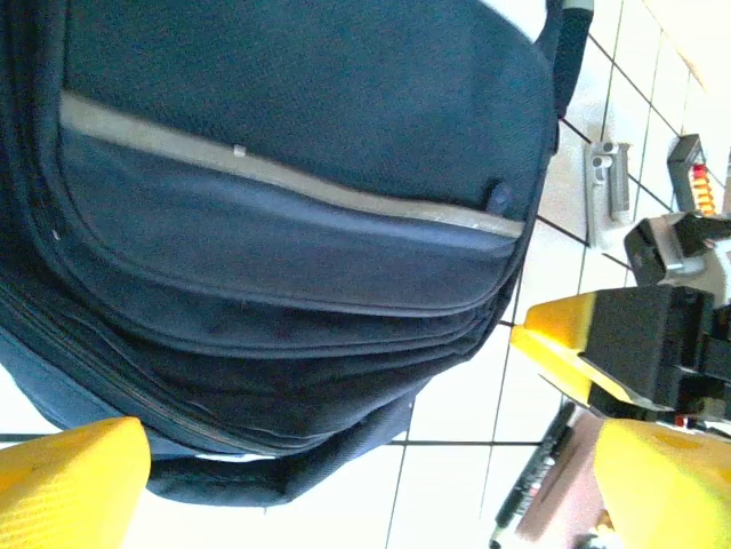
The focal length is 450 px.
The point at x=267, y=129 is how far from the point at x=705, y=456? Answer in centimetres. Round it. About 18 centimetres.
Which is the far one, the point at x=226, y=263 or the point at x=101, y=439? The point at x=226, y=263.
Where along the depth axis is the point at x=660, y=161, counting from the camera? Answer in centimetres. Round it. About 56 centimetres.
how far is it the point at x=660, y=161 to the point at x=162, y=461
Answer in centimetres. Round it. About 63 centimetres.
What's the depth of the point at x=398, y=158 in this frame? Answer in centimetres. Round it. About 22 centimetres.
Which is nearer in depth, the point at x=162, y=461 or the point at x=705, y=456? The point at x=705, y=456.
